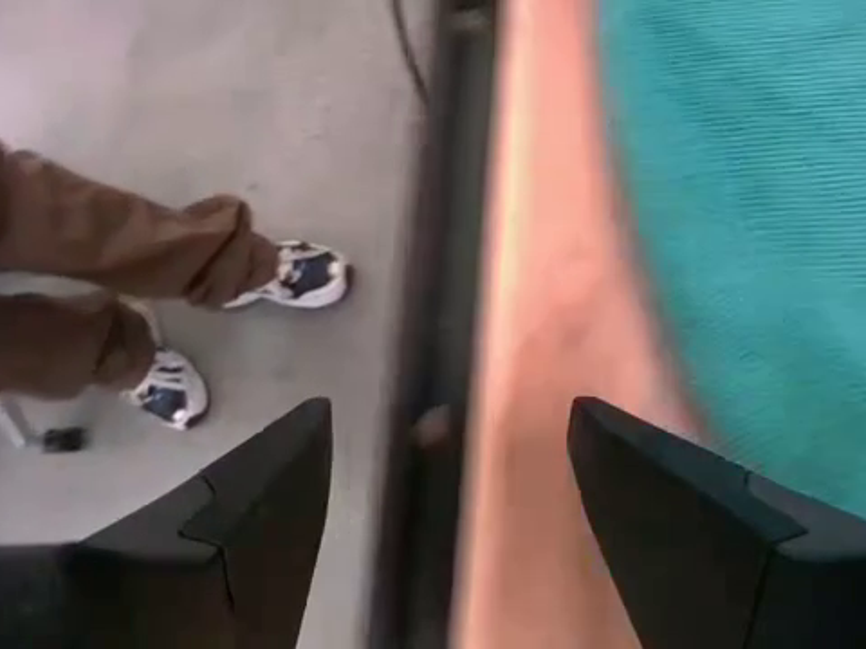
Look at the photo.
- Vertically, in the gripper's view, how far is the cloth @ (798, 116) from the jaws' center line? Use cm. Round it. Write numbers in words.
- five centimetres up
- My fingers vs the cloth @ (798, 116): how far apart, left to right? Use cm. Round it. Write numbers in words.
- seven centimetres right
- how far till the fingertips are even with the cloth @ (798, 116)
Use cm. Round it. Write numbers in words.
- three centimetres
